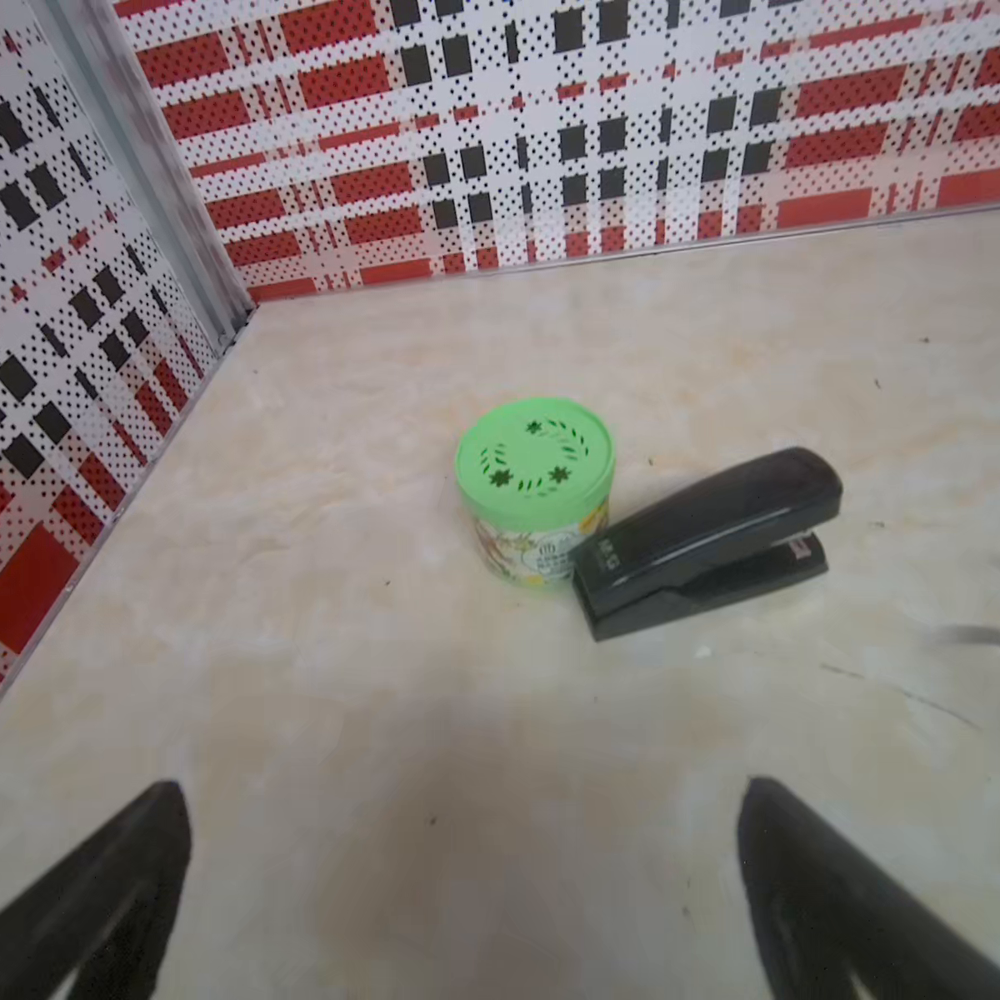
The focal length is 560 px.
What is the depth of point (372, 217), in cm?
49.4
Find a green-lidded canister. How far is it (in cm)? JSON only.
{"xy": [537, 460], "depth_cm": 24.1}
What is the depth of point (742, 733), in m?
0.20
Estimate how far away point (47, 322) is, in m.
0.38
